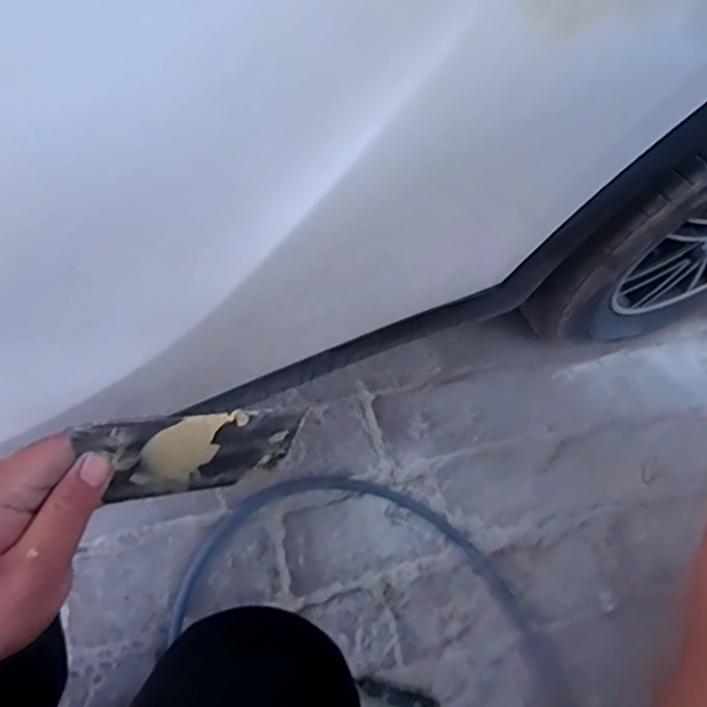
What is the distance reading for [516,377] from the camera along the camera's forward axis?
102.9cm

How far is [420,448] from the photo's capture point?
0.98 meters

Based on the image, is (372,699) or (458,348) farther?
(458,348)

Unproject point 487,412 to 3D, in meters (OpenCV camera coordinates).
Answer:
(0.214, 0.093, 0.999)

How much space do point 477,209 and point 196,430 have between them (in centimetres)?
28.8

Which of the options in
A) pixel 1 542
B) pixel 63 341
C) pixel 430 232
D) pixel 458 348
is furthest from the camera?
pixel 458 348

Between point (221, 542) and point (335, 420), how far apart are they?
245 millimetres

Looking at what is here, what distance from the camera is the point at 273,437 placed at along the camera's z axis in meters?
0.41

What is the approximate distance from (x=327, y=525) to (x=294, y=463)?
0.10 metres

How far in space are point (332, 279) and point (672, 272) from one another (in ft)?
1.93

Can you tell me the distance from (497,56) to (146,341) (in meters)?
0.32

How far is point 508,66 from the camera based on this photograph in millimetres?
378

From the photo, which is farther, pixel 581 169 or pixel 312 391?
pixel 312 391

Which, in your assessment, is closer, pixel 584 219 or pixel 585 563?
pixel 584 219

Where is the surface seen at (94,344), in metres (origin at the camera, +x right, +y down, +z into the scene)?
(-0.194, -0.007, 0.476)

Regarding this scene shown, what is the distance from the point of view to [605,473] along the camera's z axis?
987 millimetres

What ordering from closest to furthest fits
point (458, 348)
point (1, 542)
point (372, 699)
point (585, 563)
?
point (1, 542), point (372, 699), point (585, 563), point (458, 348)

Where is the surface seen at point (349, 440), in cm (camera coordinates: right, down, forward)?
(-0.5, 13.4, 98.1)

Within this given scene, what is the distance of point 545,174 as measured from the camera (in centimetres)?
49.4

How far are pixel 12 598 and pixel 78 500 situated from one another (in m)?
0.05

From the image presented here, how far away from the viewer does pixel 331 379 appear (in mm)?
1014

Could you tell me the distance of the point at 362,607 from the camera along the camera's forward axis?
0.89 metres

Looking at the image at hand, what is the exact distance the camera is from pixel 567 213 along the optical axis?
0.55 m
